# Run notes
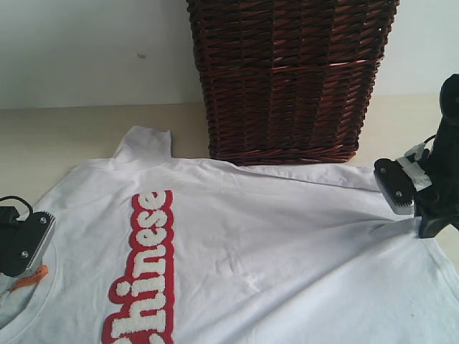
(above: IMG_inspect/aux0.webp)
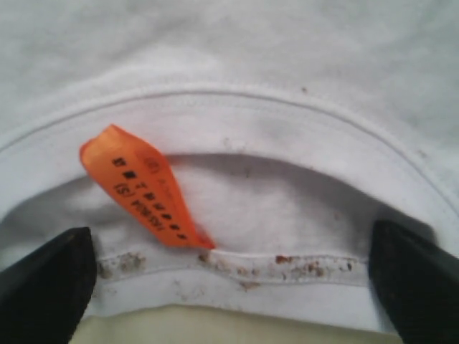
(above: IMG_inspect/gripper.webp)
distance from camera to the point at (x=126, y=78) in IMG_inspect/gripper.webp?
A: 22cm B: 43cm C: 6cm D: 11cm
D
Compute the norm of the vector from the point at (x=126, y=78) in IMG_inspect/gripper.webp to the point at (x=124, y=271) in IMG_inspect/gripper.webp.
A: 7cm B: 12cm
A
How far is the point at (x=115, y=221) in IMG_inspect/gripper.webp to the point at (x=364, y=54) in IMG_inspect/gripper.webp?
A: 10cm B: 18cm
A
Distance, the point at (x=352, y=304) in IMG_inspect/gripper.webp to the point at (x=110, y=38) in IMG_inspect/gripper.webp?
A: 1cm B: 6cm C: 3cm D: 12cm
D
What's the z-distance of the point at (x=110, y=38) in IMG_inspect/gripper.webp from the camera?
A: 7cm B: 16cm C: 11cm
C
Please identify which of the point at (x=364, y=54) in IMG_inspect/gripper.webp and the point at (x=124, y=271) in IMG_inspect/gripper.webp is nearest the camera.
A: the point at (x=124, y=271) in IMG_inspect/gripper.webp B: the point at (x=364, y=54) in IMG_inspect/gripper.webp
B
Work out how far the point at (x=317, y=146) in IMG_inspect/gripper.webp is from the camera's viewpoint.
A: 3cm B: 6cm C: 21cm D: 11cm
D
